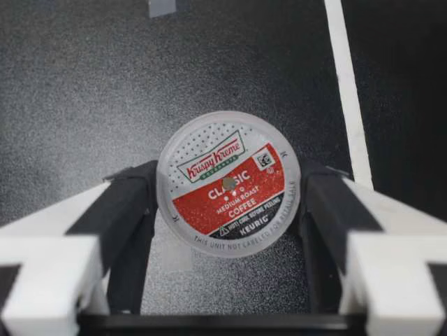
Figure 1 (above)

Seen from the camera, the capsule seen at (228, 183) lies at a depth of 12.1 centimetres.
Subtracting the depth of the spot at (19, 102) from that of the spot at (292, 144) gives -5.4 centimetres.
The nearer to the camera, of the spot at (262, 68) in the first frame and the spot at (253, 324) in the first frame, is the spot at (253, 324) in the first frame.
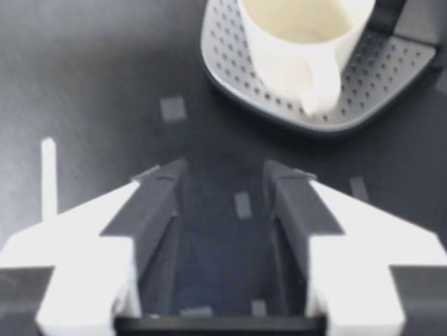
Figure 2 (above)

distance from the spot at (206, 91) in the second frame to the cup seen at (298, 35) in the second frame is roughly 8.7 centimetres
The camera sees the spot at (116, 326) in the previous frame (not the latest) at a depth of 6.3 centimetres.
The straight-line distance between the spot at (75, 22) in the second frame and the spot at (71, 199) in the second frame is 16.5 centimetres.
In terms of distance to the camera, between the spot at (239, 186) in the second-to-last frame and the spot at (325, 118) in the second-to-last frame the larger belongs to the spot at (325, 118) in the second-to-last frame.
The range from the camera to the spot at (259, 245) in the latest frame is 33.8 centimetres.
